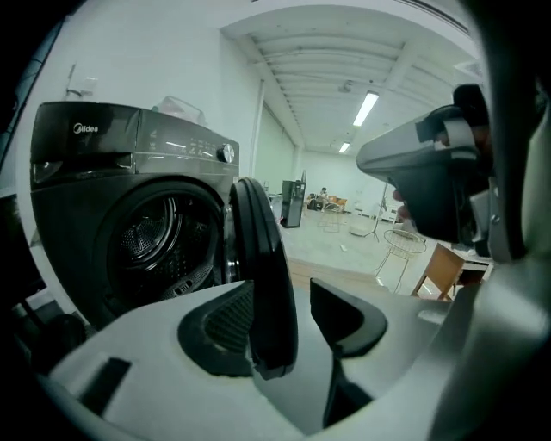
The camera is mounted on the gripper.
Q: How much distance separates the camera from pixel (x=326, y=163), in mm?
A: About 4998 millimetres.
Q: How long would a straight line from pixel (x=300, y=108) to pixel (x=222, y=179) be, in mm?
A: About 3457 millimetres apart.
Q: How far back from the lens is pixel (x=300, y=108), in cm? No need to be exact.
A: It's about 261 centimetres away.
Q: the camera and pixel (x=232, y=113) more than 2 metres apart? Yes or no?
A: no
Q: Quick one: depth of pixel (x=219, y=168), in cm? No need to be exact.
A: 39 centimetres, roughly.
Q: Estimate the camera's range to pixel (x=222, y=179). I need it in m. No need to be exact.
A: Roughly 0.42 metres from the viewpoint.
